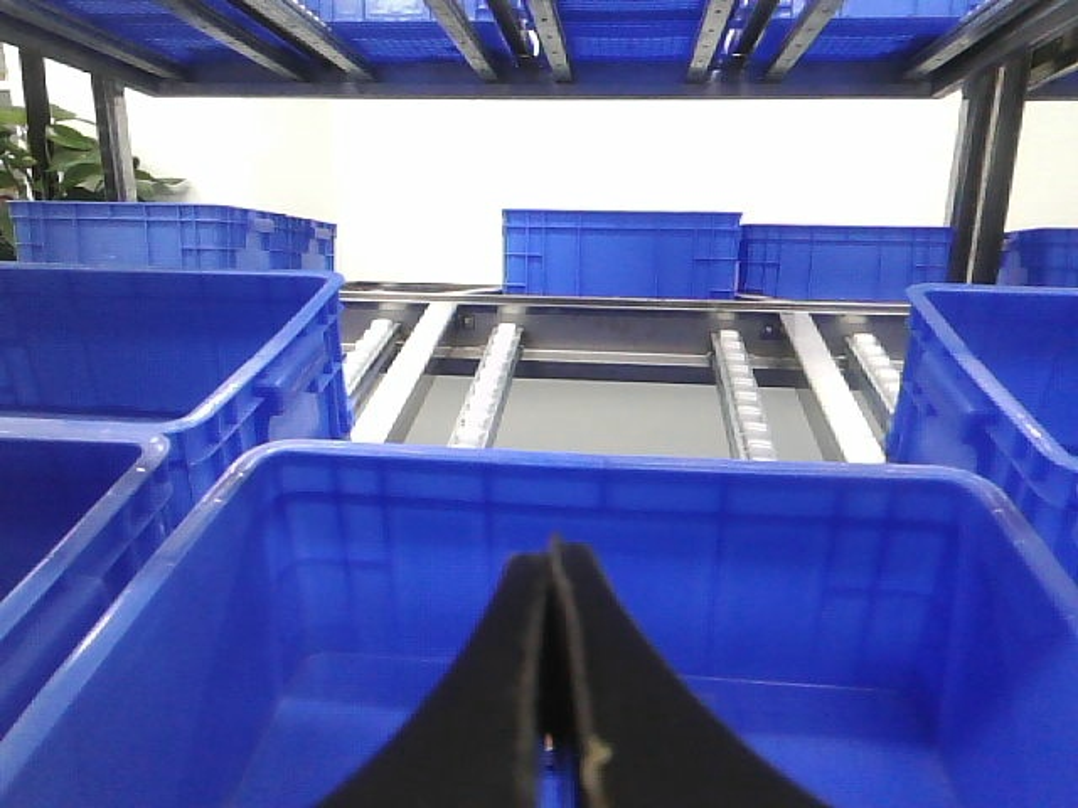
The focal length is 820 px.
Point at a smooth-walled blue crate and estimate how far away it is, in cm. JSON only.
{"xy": [593, 253], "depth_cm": 140.4}
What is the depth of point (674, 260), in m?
1.396
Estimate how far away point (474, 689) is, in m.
0.079
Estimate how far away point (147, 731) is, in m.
0.373
